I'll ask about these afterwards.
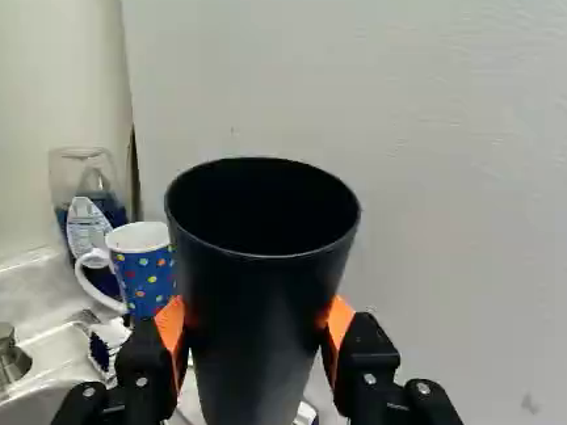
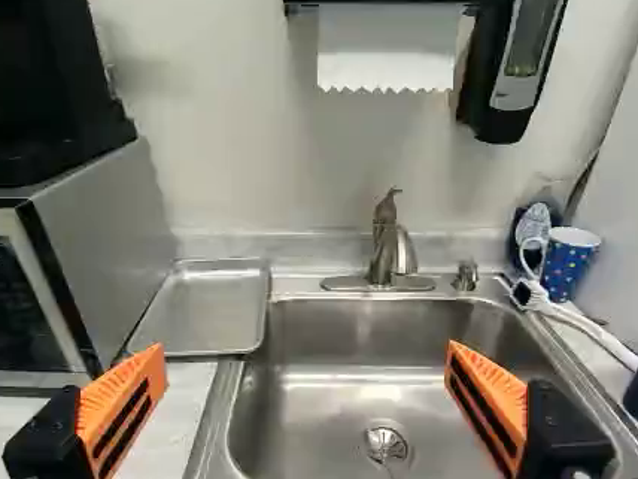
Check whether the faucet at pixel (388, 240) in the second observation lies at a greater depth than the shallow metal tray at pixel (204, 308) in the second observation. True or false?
false
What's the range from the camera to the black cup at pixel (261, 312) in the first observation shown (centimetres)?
11 cm
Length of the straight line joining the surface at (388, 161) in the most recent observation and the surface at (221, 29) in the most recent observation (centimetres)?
41 cm
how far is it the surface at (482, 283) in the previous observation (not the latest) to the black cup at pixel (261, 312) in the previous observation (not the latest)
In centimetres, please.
16 cm
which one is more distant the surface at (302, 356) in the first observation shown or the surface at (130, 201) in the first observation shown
the surface at (130, 201) in the first observation shown
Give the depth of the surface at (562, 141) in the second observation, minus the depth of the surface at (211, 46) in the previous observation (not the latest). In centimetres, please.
48 cm
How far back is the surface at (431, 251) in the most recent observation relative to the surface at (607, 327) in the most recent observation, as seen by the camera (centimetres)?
20 cm
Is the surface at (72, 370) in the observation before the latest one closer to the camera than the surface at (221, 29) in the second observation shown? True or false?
true
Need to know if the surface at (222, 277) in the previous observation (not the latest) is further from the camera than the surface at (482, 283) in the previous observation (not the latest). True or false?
false
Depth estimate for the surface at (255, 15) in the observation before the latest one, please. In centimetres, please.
27 cm
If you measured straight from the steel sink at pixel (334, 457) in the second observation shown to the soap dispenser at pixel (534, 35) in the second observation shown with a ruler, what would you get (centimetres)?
82 cm
